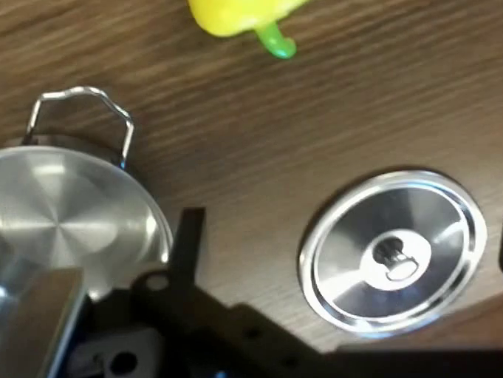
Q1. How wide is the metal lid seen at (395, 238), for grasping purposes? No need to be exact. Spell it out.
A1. ten centimetres

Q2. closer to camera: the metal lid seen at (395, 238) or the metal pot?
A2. the metal pot

